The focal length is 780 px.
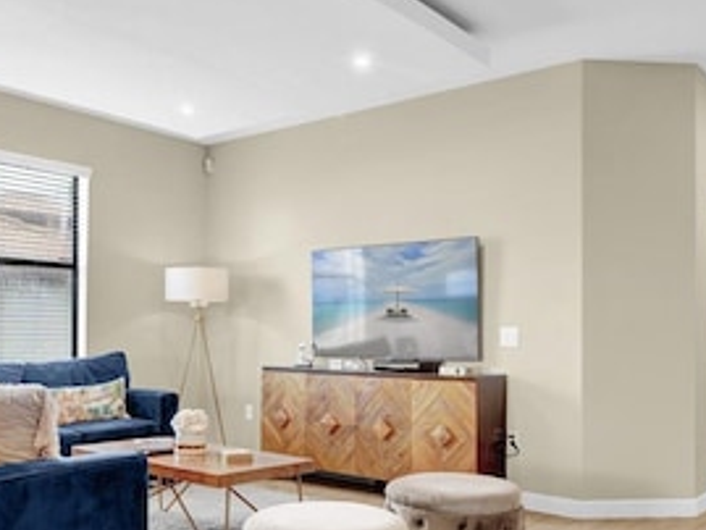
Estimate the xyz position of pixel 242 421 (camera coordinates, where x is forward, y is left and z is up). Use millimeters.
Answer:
(6501, 937, -1337)

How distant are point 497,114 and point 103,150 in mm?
3030

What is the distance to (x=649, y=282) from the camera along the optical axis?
478 centimetres

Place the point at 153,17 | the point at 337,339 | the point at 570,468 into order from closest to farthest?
the point at 153,17 → the point at 570,468 → the point at 337,339

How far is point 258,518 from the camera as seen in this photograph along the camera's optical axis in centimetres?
273

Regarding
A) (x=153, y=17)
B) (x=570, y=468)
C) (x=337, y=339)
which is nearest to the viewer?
(x=153, y=17)

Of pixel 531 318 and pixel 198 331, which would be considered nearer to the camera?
pixel 531 318

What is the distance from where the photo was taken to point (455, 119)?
5439 mm

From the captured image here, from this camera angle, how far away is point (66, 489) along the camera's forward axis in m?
2.36

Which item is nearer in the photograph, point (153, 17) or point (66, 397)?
point (153, 17)

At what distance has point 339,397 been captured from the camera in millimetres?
5365

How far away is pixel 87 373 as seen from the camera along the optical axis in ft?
17.6

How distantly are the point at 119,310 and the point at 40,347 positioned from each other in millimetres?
682

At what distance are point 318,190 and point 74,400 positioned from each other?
2.43 metres

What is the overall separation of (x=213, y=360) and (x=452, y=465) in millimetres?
2761

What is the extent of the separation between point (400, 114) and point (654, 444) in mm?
2829

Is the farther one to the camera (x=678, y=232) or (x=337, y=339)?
(x=337, y=339)

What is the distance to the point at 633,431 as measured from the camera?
467 centimetres

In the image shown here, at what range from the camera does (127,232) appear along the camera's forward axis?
6288 millimetres

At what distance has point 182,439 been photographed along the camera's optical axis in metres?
3.83

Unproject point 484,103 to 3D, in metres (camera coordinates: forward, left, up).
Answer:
(5.30, -0.86, 1.04)

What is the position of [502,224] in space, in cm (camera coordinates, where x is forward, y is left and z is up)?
(515, -97, 24)

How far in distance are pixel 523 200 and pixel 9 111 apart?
3.59m
